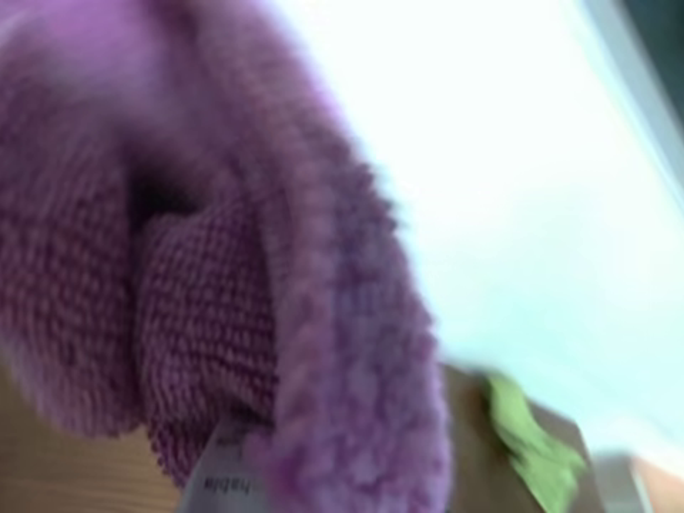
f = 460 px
Input: Looking at this photo, what's the depth of the spot at (409, 234)? I need it in inches. Roughly is fine.
Output: about 19 inches
Input: Is distance camera to the spot at (671, 385) smaller than 10 inches? Return a boolean.
Output: false
Input: How far does the spot at (459, 56) lie from the point of view of this shot? I need it in inches. Roughly is fine.
Output: about 13 inches
